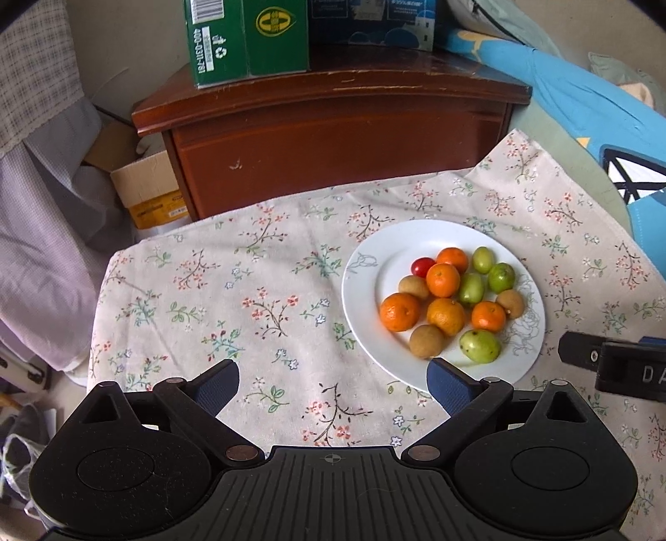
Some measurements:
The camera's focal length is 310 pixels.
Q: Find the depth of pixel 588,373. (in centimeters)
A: ~22.6 cm
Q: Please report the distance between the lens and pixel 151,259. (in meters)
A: ~0.328 m
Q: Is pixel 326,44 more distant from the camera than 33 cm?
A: yes
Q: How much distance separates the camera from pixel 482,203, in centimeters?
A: ~38.1 cm
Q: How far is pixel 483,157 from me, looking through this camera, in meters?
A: ~0.402 m
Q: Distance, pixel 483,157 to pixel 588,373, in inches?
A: ~13.2 in
